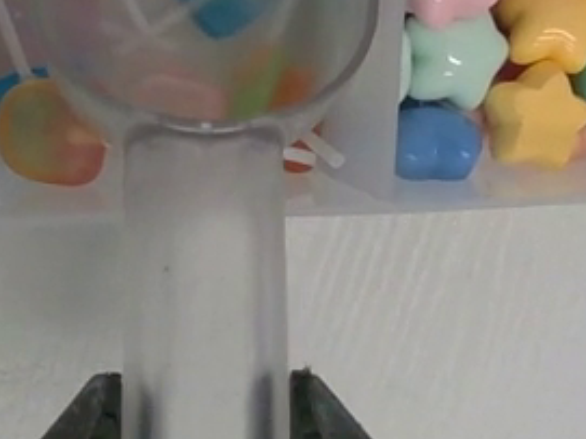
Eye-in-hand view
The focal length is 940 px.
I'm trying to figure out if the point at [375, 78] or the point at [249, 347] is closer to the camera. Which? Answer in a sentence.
Between the point at [375, 78] and the point at [249, 347], the one that comes first in depth is the point at [249, 347].

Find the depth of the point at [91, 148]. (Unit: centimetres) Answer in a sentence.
The distance from the camera to the point at [91, 148] is 18.7 cm.

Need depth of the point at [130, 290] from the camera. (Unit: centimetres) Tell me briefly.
The point at [130, 290] sits 13.8 cm from the camera.

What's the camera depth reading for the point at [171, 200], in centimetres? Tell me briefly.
The depth of the point at [171, 200] is 13.9 cm.

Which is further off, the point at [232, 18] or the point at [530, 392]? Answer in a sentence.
Of the point at [232, 18] and the point at [530, 392], the one farther from the camera is the point at [530, 392].

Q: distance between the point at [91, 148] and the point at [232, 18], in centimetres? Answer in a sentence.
The real-world distance between the point at [91, 148] and the point at [232, 18] is approximately 5.5 cm.

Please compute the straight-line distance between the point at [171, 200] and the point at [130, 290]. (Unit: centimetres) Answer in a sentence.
The Euclidean distance from the point at [171, 200] to the point at [130, 290] measures 1.5 cm.

